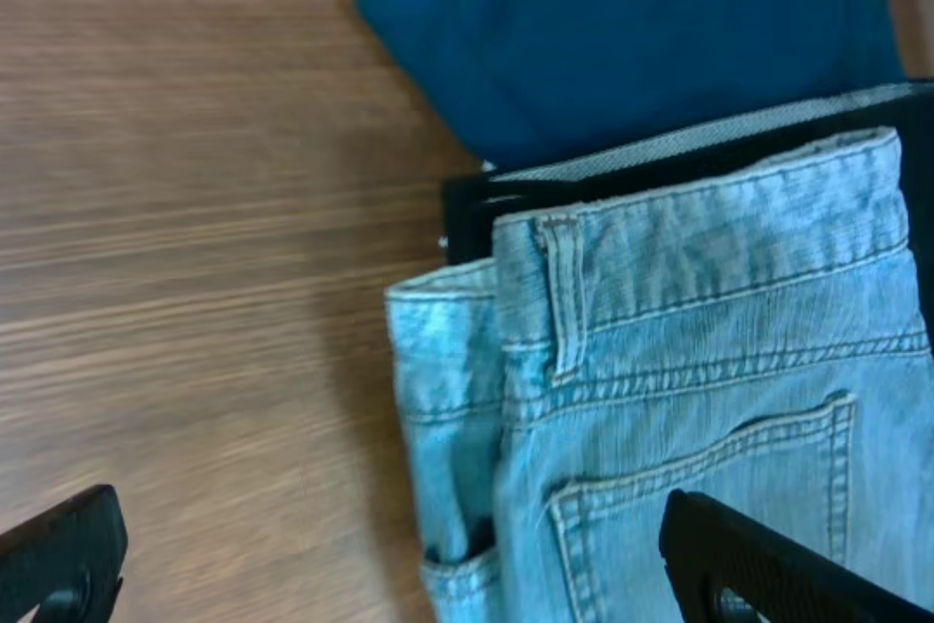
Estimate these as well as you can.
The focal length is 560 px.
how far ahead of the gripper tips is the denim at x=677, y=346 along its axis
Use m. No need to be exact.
0.09 metres.
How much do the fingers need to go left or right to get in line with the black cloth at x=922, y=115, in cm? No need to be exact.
Right by 20 centimetres.
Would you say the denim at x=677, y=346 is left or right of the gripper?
Right.
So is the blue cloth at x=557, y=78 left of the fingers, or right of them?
Right.
